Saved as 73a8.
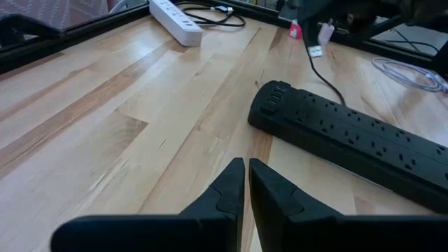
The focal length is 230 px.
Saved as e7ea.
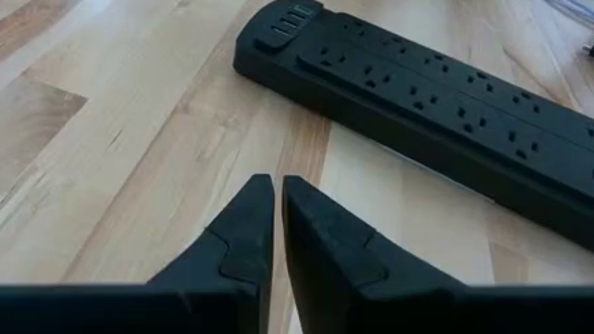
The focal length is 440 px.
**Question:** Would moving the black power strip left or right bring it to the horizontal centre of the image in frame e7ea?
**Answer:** left

